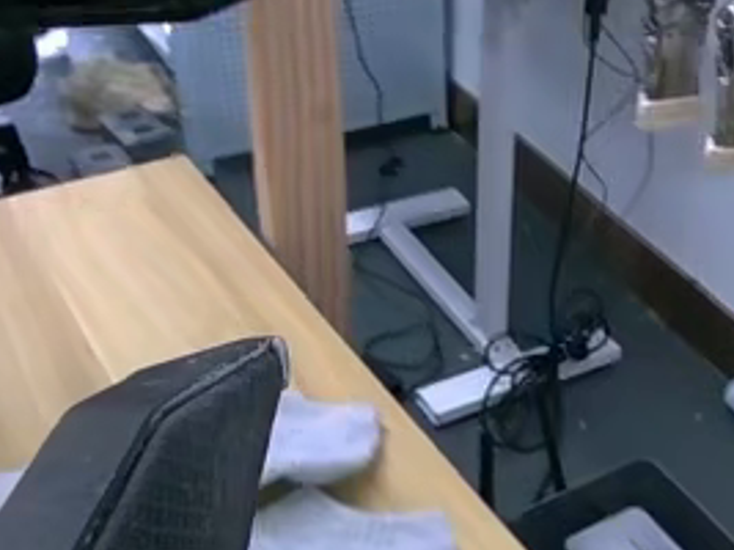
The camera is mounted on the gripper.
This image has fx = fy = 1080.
<question>i need the depth for the surface at (130, 435)</question>
<answer>8.1cm</answer>
<question>Give me the range from the camera to the surface at (149, 284).</question>
<answer>59.2cm</answer>
<question>Estimate how far from the lens the surface at (270, 364) is.</question>
<answer>10.6cm</answer>
<question>distance camera the surface at (336, 262)</question>
<answer>62.7cm</answer>
<question>Which is the far one, the surface at (265, 295) or the surface at (724, 23)?</question>
<answer>the surface at (265, 295)</answer>
